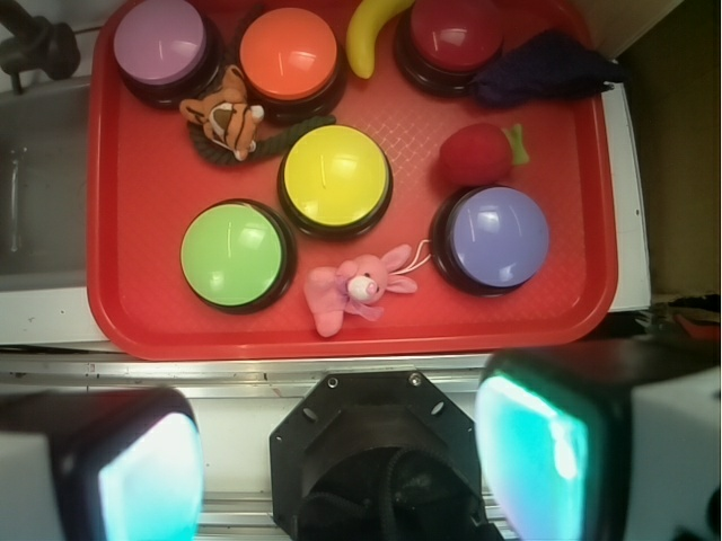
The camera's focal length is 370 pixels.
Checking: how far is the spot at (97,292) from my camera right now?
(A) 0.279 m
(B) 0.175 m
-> A
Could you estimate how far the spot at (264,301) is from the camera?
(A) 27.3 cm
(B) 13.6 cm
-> A
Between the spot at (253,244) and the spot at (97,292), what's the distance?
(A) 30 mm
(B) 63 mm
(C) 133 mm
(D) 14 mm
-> C
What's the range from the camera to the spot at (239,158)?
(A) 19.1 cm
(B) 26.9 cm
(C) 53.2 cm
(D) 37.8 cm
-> B
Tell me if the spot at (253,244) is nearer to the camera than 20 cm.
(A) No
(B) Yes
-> A
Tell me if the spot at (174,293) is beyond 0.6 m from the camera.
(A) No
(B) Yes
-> A
